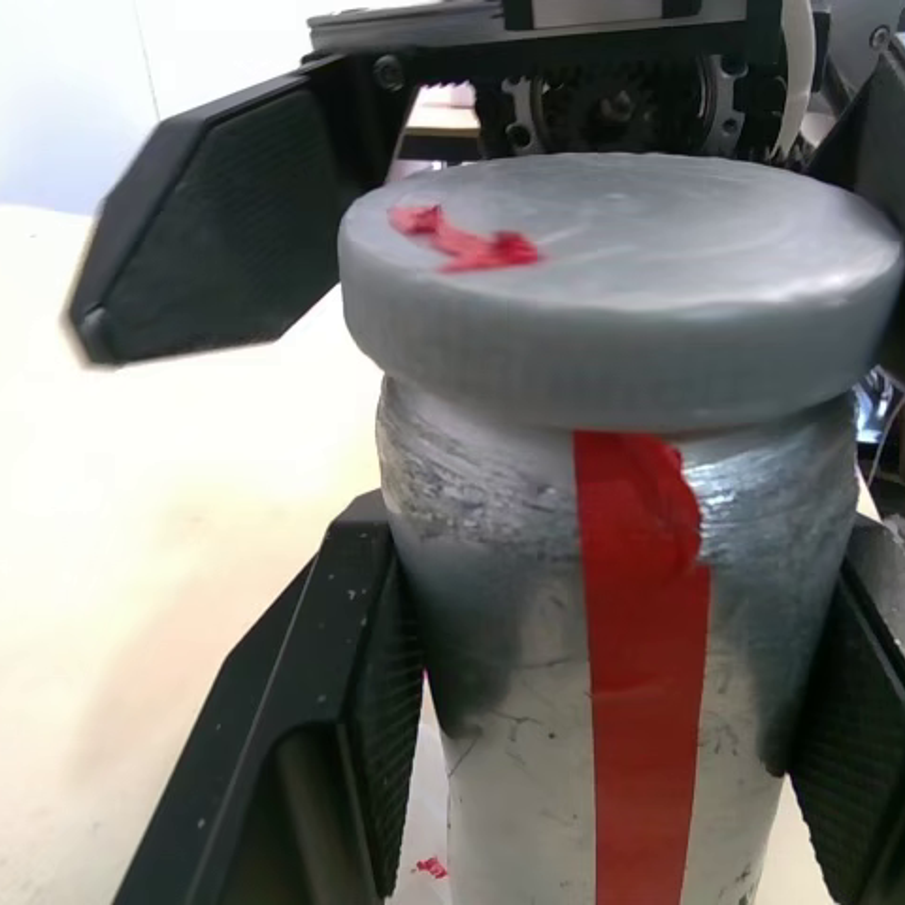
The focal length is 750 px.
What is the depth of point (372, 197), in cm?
7.1
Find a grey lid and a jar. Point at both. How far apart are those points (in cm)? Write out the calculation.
Grey lid: pixel (623, 264), depth ≈ 5.8 cm
Jar: pixel (502, 717), depth ≈ 7.1 cm
Gap across the image ≈ 4.1 cm
Depth gap = 7.1 - 5.8 = 1.3 cm
Distance = √(gap across the image² + depth gap²) = √(4.1² + 1.3²) = 4.3 cm
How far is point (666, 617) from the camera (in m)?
0.061
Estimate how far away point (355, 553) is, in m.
0.074
